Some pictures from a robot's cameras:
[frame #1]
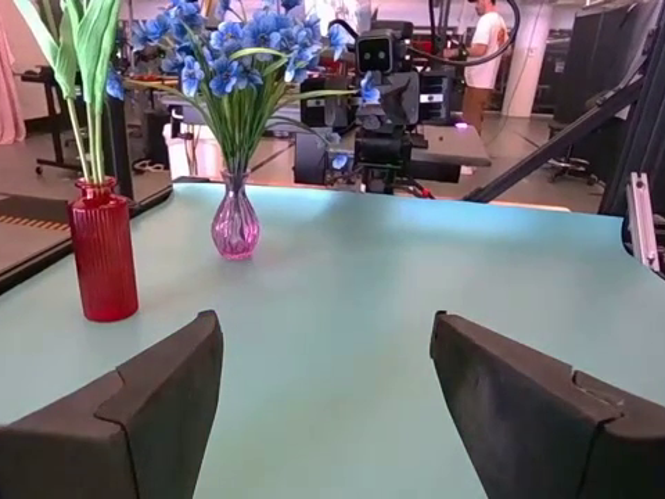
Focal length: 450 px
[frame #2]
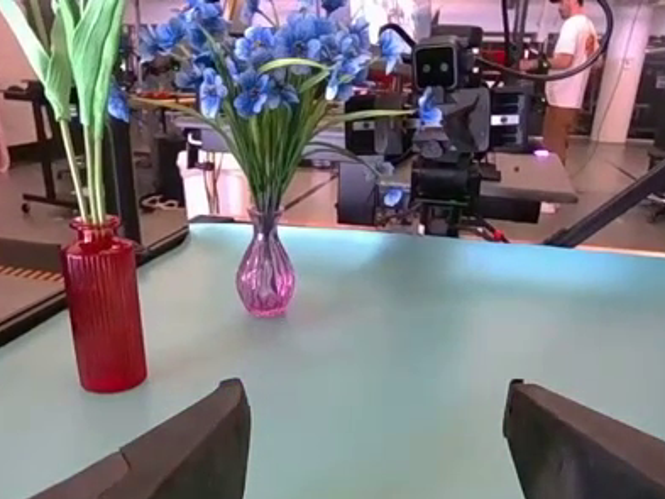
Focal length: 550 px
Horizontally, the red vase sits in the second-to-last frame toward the left.
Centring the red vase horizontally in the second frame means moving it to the right.
